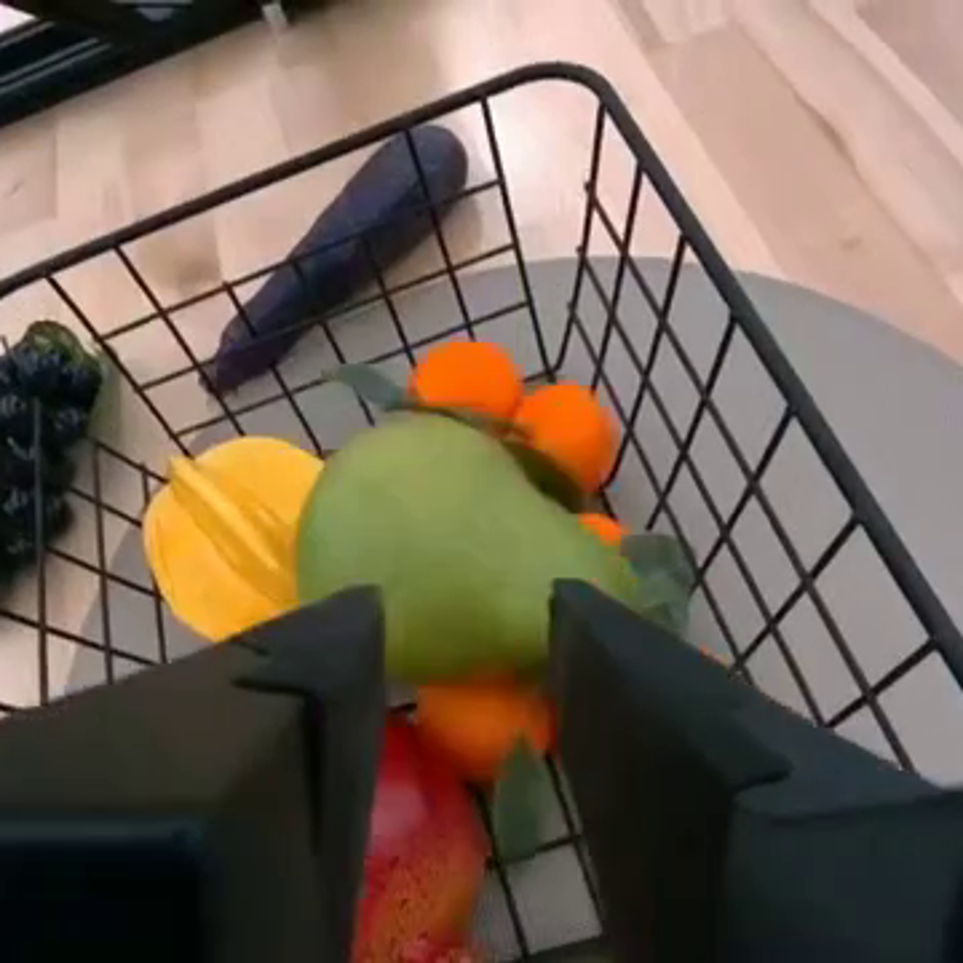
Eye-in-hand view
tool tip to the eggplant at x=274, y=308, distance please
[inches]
12.1 in
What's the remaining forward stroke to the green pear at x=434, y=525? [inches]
2.8 in
